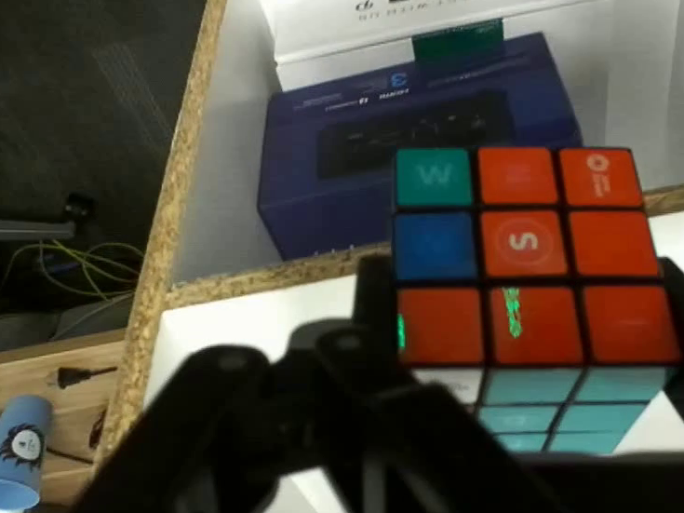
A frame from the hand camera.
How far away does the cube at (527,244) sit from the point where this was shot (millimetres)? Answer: About 148 millimetres.
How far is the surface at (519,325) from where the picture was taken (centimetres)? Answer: About 14 centimetres.
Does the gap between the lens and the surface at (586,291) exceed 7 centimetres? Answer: Yes.
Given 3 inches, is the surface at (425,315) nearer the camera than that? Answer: No.
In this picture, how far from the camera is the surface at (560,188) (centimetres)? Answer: About 16 centimetres.
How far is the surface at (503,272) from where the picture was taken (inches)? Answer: About 6 inches.
